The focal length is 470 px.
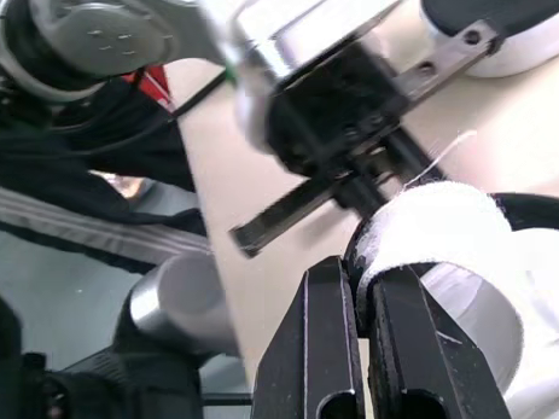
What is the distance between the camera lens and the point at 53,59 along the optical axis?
253 mm

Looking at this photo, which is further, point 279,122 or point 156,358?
point 156,358

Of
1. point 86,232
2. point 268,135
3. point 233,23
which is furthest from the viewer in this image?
point 86,232

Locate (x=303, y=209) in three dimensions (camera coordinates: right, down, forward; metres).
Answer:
(0.010, 0.001, 0.196)

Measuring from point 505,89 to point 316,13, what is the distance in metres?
0.118

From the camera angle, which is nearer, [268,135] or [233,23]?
[233,23]

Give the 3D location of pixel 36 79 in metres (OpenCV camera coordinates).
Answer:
(-0.131, -0.070, 0.269)

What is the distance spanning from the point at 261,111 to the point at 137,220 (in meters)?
0.777

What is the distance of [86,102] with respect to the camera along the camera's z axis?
0.318 m

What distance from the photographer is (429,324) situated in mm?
68

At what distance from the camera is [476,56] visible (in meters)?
0.165

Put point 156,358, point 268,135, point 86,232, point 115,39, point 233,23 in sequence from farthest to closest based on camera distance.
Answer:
point 86,232 → point 156,358 → point 115,39 → point 268,135 → point 233,23

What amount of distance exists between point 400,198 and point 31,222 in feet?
2.726

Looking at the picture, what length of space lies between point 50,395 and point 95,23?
8.48 inches

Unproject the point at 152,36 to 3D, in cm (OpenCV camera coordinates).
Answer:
(-5.6, -7.6, 21.8)

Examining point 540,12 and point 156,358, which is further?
point 156,358

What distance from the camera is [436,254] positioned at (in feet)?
0.258

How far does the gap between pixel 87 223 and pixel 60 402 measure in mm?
598

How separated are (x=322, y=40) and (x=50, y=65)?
18.2 centimetres

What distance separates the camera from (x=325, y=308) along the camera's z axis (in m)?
0.073

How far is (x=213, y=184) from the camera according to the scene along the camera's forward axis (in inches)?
11.32

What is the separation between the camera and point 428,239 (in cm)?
8.1

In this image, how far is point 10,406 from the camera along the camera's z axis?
24.1cm
